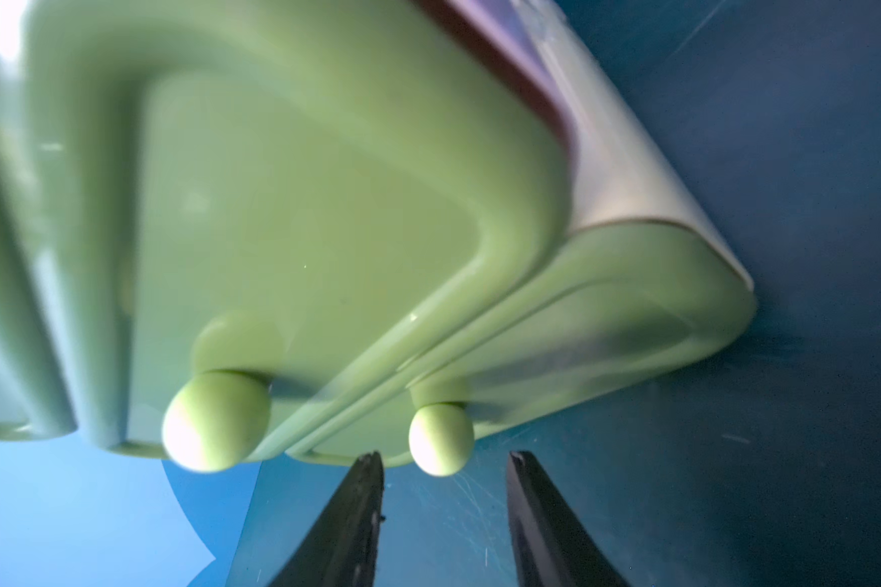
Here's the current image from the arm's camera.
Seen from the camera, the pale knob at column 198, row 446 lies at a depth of 7.1 centimeters.
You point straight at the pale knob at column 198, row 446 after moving 4.9 centimeters left and 3.0 centimeters up.
